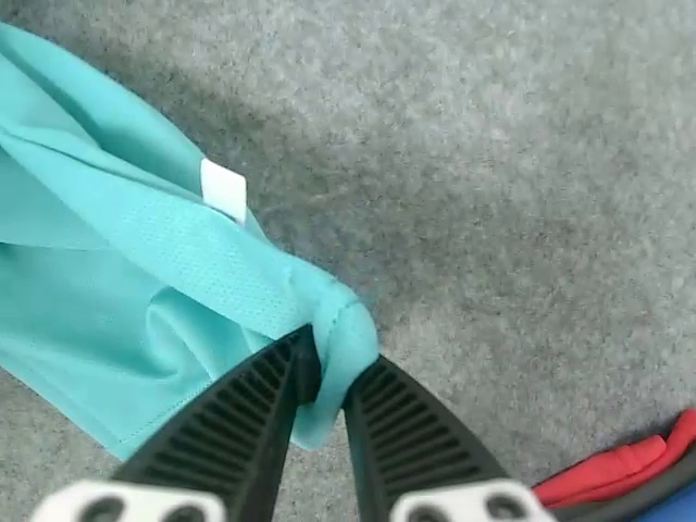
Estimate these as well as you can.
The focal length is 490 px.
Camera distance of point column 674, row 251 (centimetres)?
Approximately 28.4 cm.

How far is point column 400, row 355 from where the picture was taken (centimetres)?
Approximately 26.7 cm.

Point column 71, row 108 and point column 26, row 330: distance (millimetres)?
Approximately 94 mm.

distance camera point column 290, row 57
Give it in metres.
Approximately 0.240 m.

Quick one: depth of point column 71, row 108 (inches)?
Approximately 7.2 in.

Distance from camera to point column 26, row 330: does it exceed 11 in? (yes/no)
No.

